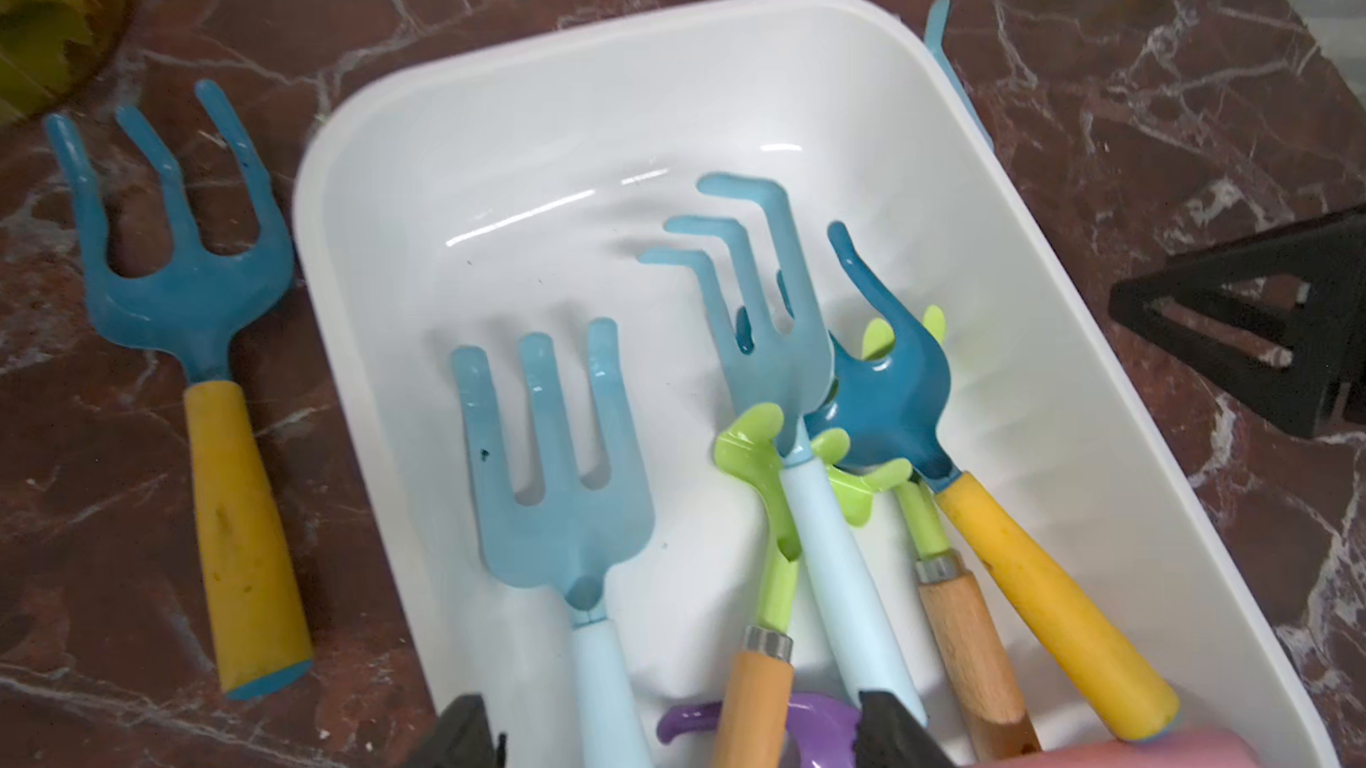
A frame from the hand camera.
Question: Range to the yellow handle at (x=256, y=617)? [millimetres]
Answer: 182 mm.

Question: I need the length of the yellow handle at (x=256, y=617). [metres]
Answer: 0.102 m.

